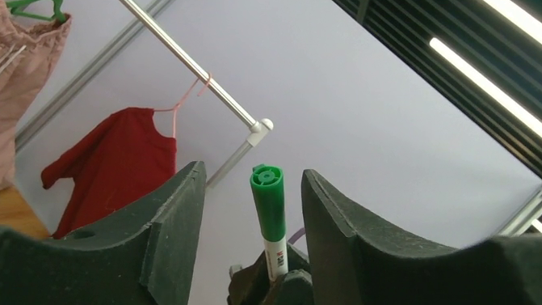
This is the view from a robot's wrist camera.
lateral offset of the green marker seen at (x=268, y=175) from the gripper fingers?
0.6 cm to the right
